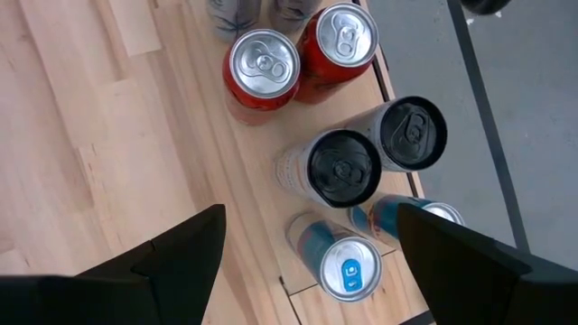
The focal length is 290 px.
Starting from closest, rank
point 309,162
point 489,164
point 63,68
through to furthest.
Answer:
point 309,162, point 63,68, point 489,164

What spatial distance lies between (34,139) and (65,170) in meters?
0.049

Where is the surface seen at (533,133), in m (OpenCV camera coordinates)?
(1.281, -0.161, 1.504)

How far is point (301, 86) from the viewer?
0.302 m

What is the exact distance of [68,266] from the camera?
0.347 m

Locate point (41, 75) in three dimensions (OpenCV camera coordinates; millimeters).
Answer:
(-290, -105, 344)

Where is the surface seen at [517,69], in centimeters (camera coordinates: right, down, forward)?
(119.1, -48.5, 149.1)

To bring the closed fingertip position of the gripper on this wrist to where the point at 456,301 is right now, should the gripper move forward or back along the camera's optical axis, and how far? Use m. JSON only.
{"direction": "back", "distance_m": 0.035}

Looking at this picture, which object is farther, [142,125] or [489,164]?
[489,164]

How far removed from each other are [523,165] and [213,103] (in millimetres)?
1718

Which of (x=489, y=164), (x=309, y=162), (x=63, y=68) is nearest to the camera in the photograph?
(x=309, y=162)

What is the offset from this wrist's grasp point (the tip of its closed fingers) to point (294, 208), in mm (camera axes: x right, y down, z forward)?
(-1, 36, 248)

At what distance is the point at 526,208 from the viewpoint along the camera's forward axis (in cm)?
148.9

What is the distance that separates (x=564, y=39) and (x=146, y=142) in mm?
2136

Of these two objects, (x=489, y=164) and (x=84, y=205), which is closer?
(x=84, y=205)

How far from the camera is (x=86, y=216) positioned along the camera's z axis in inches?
13.83

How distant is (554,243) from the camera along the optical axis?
1518 mm

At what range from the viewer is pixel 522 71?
4.909ft

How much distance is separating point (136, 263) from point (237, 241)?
33.5 cm

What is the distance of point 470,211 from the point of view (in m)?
1.426

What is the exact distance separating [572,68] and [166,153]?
2120 mm

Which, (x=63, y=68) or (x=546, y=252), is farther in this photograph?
(x=546, y=252)

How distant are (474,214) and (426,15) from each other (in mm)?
992

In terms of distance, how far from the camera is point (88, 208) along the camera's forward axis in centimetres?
35.2

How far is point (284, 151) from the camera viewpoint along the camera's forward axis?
0.355 meters

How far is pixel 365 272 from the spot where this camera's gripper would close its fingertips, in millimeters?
149

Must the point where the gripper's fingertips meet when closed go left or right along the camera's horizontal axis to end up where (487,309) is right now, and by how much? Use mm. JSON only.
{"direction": "right", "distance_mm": 34}
